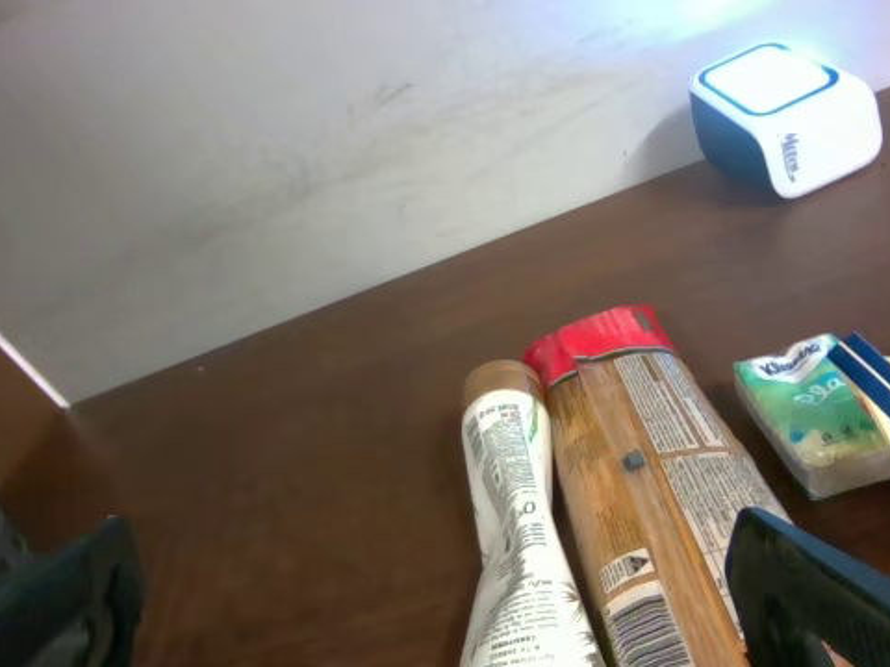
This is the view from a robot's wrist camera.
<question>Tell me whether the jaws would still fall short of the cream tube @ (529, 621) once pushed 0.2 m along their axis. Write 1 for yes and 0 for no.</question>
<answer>0</answer>
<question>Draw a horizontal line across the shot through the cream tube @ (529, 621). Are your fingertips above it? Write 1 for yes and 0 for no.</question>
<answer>1.</answer>
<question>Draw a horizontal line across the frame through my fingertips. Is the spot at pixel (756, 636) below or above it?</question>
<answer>In the frame, the spot at pixel (756, 636) is below the fingertips.</answer>
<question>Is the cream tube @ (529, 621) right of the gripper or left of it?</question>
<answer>Right, no doubt.</answer>
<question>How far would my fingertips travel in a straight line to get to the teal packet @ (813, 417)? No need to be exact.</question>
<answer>It measures 23 cm.</answer>
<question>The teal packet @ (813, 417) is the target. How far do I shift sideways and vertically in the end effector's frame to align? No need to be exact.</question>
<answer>Go 16 cm to the right and 7 cm down.</answer>
